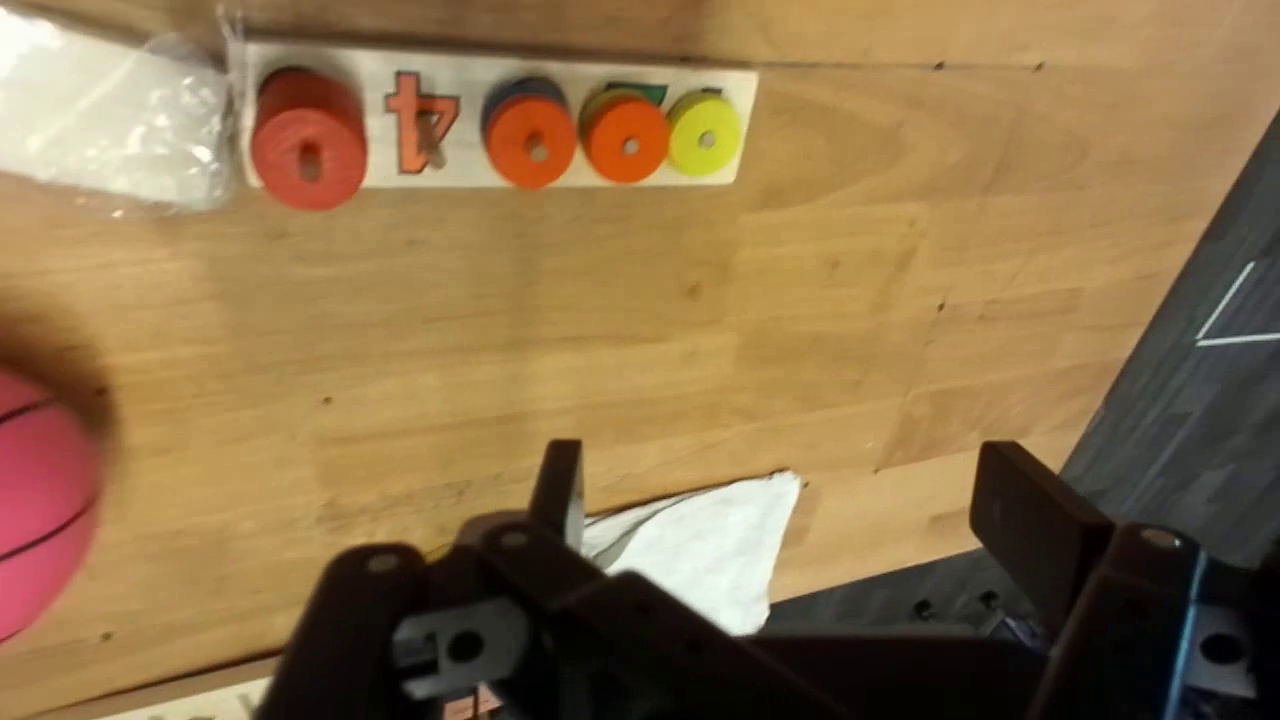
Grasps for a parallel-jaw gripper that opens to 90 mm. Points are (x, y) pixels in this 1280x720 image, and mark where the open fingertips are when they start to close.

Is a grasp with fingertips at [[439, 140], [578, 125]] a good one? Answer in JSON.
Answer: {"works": false, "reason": "blocked"}

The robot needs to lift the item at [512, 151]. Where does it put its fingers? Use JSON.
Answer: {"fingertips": [[473, 183], [574, 69]]}

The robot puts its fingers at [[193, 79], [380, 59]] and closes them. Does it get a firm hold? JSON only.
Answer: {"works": false, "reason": "slips"}

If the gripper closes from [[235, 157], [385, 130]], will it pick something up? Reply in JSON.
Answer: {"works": true}

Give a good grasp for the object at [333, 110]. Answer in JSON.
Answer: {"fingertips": [[220, 151], [395, 124]]}

